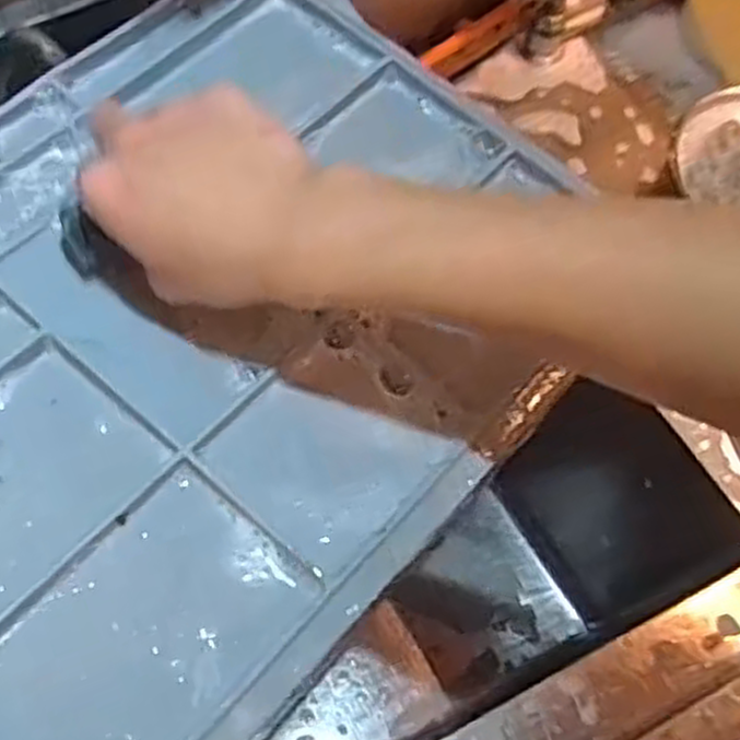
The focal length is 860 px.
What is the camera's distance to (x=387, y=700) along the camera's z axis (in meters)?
0.996

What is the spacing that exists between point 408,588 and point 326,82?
0.706m

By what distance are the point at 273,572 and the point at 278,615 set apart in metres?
0.019

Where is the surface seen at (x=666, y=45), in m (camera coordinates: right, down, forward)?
(0.313, -0.346, 1.044)

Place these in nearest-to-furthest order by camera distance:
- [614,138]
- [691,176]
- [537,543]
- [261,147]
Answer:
1. [261,147]
2. [691,176]
3. [614,138]
4. [537,543]

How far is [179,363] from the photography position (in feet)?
1.299

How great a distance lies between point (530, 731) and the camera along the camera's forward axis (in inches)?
25.99

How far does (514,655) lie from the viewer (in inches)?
41.44

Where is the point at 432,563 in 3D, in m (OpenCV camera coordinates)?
(0.076, 0.243, 1.080)

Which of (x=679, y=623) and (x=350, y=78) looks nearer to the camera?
(x=350, y=78)

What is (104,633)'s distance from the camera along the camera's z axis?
334 mm

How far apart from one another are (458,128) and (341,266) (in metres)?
0.215

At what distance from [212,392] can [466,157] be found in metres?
0.202

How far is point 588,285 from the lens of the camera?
300 mm

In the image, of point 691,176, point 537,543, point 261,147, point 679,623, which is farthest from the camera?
point 537,543

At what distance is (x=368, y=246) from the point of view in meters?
0.314

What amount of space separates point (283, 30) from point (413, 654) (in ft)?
2.449

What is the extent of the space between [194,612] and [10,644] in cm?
7.5

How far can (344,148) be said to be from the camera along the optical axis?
0.490 meters

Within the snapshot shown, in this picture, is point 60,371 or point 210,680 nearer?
point 210,680

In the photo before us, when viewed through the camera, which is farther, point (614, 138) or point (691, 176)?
point (614, 138)

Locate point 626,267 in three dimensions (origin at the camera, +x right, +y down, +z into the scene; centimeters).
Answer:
(8.0, -3.1, 29.4)

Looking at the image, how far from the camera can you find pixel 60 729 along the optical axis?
310 mm
